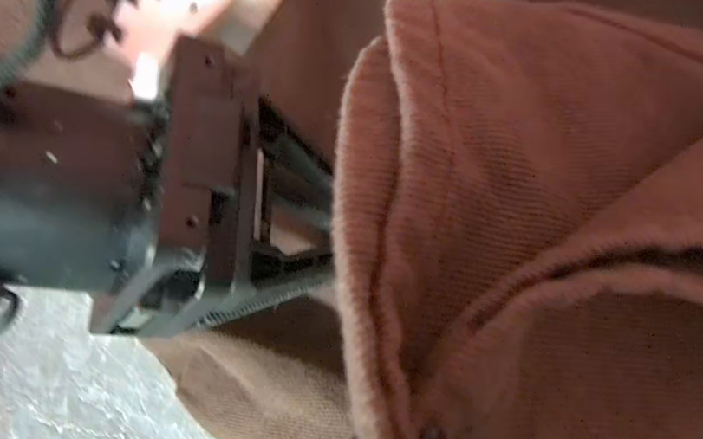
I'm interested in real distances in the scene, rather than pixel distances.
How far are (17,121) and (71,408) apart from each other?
0.224m

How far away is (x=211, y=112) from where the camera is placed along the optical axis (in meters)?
0.172

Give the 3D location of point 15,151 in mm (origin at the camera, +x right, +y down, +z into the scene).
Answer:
(-90, -18, 162)

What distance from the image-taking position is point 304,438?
0.757 feet

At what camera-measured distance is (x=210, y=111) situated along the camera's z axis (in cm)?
17.2

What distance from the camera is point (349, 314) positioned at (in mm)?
92

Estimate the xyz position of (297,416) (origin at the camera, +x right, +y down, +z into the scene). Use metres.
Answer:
(-0.019, 0.068, 0.233)

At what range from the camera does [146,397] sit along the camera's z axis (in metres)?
0.315

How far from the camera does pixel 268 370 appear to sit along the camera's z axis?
0.781 ft

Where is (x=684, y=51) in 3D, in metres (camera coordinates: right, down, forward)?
(0.103, -0.049, 0.170)

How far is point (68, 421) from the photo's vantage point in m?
0.344

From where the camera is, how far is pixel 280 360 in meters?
0.237

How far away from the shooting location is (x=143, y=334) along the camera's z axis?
219 millimetres
